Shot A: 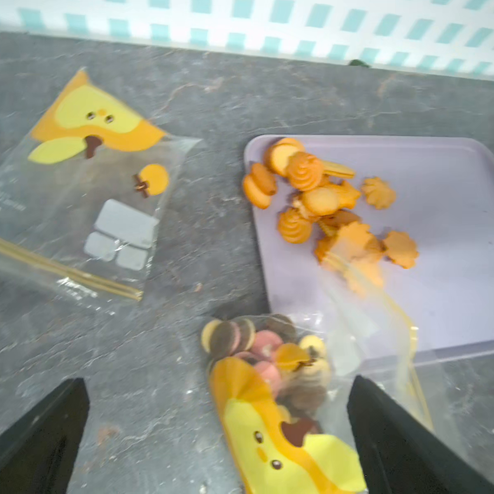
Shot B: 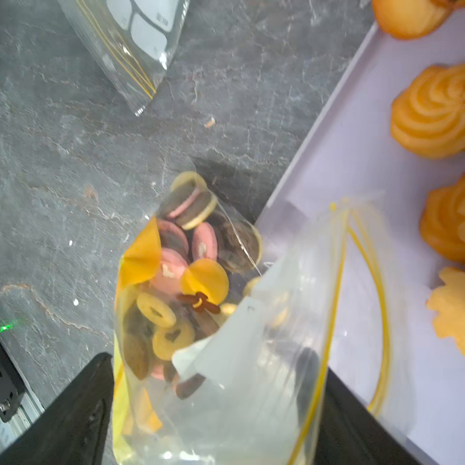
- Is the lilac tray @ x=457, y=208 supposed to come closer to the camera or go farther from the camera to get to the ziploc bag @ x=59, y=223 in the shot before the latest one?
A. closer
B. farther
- A
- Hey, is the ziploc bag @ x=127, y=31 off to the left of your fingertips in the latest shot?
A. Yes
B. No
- A
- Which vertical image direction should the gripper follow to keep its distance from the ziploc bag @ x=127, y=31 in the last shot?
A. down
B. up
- A
